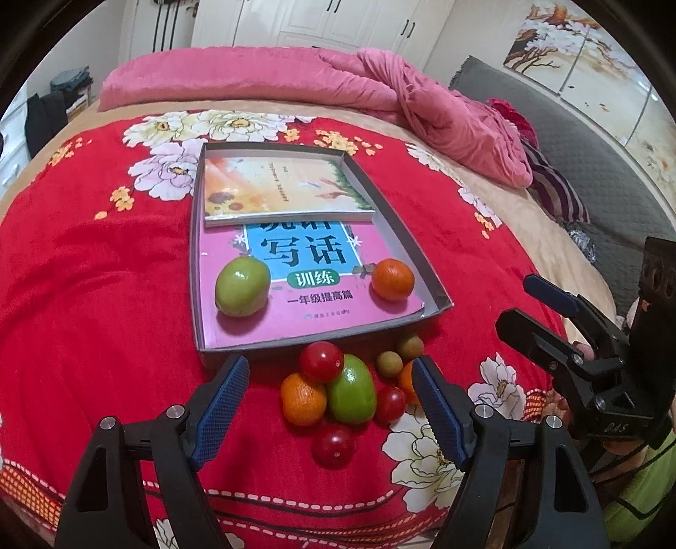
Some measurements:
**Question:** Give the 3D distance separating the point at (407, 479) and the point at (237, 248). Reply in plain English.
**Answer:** Estimated: 25.4 cm.

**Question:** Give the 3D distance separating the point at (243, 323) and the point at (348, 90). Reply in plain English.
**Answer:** Estimated: 73.7 cm.

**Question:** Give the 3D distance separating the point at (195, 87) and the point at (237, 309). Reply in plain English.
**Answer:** Estimated: 65.0 cm.

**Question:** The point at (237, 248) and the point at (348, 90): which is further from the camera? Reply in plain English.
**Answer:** The point at (348, 90) sits farther back.

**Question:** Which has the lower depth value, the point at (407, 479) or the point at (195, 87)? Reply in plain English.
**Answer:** The nearer one is the point at (407, 479).

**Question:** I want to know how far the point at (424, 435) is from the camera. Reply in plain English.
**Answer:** Roughly 18.7 cm from the viewpoint.

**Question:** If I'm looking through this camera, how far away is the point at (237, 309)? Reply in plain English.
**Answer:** Around 17.3 cm.

